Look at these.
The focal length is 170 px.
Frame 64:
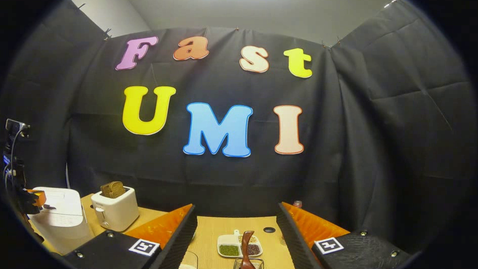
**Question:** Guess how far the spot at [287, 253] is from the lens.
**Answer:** approximately 413 mm

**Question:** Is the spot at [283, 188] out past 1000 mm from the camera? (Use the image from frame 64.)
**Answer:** no

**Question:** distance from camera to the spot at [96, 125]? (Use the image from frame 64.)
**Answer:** approximately 750 mm

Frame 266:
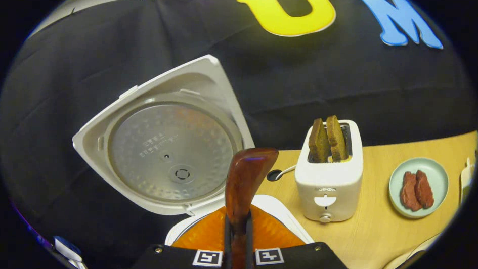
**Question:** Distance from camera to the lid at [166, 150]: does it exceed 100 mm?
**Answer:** yes

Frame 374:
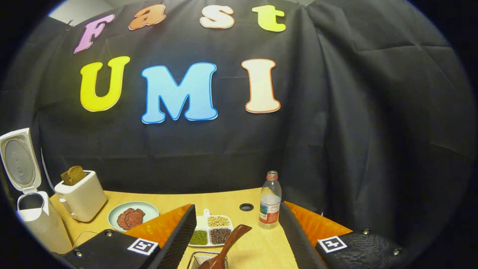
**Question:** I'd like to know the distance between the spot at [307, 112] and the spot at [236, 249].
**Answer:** approximately 721 mm

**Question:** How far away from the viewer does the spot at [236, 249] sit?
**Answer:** approximately 342 mm

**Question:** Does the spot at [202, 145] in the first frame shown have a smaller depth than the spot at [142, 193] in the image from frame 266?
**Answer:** no

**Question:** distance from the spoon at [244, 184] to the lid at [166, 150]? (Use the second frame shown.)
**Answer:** approximately 133 mm

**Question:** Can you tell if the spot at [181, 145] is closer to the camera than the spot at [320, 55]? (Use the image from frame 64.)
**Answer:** yes

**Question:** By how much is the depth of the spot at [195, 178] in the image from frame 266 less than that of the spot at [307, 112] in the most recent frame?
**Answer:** 530 mm

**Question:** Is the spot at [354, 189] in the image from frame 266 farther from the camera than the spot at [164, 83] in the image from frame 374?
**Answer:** no

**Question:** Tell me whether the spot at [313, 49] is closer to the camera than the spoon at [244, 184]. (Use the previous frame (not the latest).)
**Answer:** no

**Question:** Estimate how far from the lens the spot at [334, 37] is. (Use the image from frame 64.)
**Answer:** approximately 1509 mm

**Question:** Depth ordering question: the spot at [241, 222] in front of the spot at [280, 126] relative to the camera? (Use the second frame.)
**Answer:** yes

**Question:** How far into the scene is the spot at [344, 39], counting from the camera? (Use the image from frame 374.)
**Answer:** approximately 563 mm

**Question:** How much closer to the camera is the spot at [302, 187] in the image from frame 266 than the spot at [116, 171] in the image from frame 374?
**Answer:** 403 mm

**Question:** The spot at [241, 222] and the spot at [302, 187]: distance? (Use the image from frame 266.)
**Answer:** approximately 188 mm

